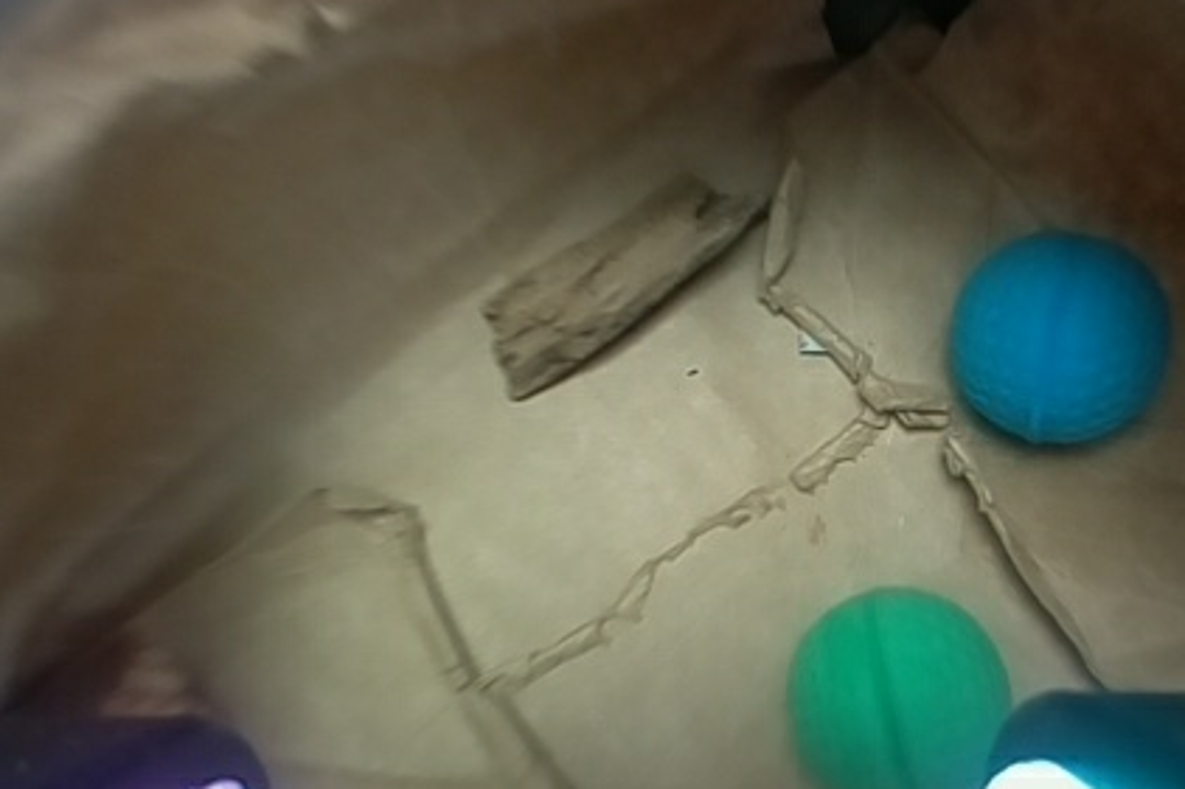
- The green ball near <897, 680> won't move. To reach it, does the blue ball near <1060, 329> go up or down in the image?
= down
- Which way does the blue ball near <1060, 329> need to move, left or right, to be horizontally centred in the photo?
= left
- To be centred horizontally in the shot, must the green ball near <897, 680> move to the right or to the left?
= left
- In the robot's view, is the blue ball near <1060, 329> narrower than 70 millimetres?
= yes
